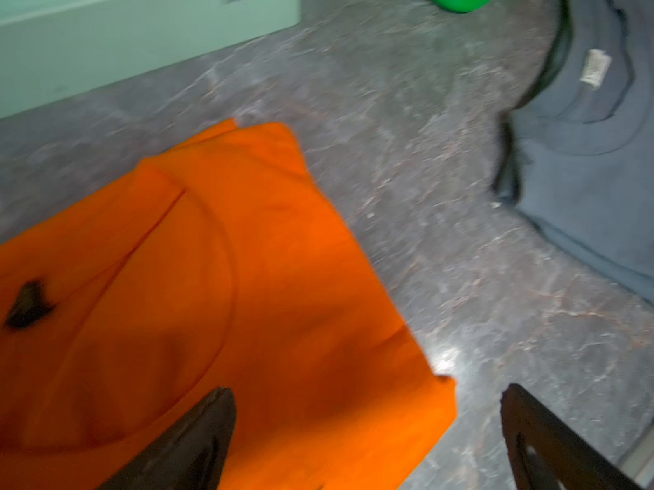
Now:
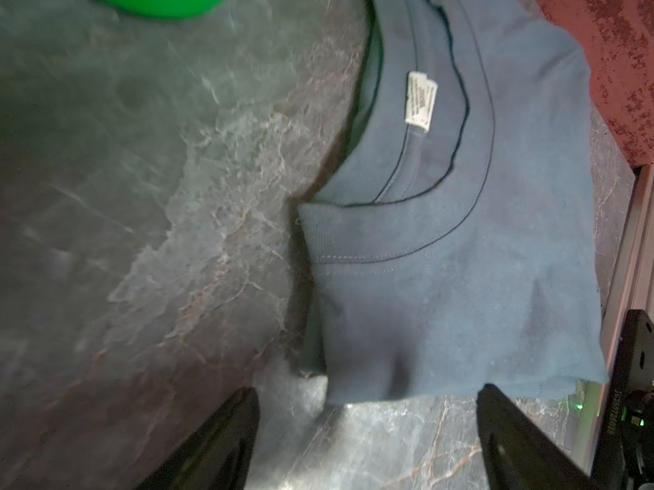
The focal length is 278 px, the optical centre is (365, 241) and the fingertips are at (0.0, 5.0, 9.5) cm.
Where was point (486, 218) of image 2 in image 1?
[634, 156]
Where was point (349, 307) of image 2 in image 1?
[536, 163]
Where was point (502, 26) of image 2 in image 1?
out of view
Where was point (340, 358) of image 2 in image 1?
[527, 186]
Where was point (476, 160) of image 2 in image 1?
[632, 116]
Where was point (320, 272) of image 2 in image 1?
[520, 143]
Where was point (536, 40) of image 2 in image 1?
out of view
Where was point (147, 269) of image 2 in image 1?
[434, 124]
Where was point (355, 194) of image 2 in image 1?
[543, 112]
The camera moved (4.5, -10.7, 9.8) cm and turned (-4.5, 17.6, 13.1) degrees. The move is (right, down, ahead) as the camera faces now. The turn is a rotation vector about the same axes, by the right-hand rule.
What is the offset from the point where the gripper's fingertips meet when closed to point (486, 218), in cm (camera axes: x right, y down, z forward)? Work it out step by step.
Same point in image 1: (634, 156)
Lens distortion: small
Without the rotation = (634, 156) rotated by (4.5, -17.6, -13.1) degrees = (487, 110)
Disparity in y = 110 − 218 = -108 px
Pixels from centre = 110 − 241 = -131 px
Depth = (focal length × move down − pixels from centre × move ahead) / disparity = (278 × (-10.7) − (-131) × 9.8) / (-108) = (-2974.6 − (-1283.8)) / (-108) = -1690.8 / (-108) = 15.7 cm
Right of the camera = (x − centre x) × depth / focal length = (486 − 365) × 15.7 / 278 = 6.8 cm
Down from the camera = (y − centre y) × depth / focal length = (218 − 241) × 15.7 / 278 = -1.3 cm
From the fingertips = (right, down, depth) − fingertips = (6.8, -1.3, 15.7) − (0.0, 5.0, 9.5) = (6.8, -6.3, 6.2) cm
Would the fingertips close on that exact spot? no
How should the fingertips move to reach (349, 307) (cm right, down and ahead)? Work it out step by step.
Same point in image 1: (536, 163)
Lens distortion: small
Without the rotation = (536, 163) rotated by (4.5, -17.6, -13.1) degrees = (416, 125)
Disparity in y = 125 − 307 = -182 px
Pixels from centre = 125 − 241 = -116 px
Depth = (focal length × move down − pixels from centre × move ahead) / disparity = (278 × (-10.7) − (-116) × 9.8) / (-182) = (-2974.6 − (-1136.8)) / (-182) = -1837.8 / (-182) = 10.1 cm
Right of the camera ≈ -0.6 cm
Down from the camera ≈ 2.2 cm
From the fingertips = (right, down, depth) − fingertips = (-0.6, 2.2, 10.1) − (0.0, 5.0, 9.5) = (-0.6, -2.8, 0.6) cm
Would the fingertips close on that exact spot? no
